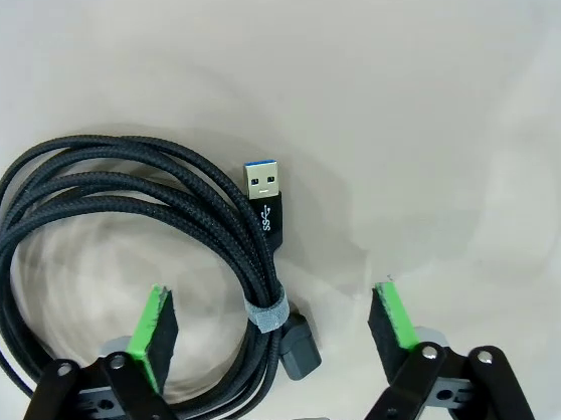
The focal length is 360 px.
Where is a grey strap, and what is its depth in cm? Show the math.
Position in the image: (267, 312)
Edge pixels: (250, 318), (288, 302)
Apparent size = sqrt((288 - 250)^2 + (318 - 302)^2) = 41 px
Physical size ≈ 1.6 cm
Depth = focal length * physical size / apparent size = 360 * 1.6 / 41 = 14.0 cm
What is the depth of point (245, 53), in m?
0.119
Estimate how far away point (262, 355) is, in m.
0.146
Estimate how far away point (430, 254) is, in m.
0.152
